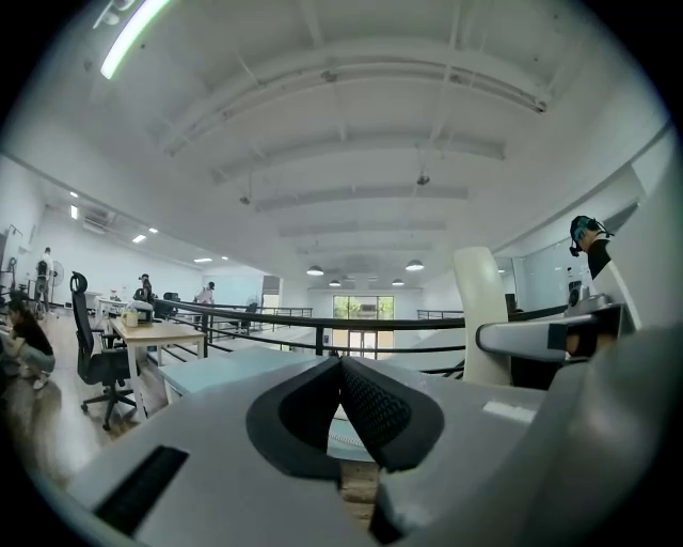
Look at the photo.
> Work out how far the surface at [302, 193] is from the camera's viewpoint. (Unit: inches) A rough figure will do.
151
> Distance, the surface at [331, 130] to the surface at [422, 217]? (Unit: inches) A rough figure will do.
138
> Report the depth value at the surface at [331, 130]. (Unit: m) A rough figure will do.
2.15
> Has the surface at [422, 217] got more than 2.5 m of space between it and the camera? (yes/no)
Yes.
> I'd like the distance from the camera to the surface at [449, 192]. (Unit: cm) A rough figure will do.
331
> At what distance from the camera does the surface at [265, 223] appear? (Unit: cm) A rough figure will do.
475
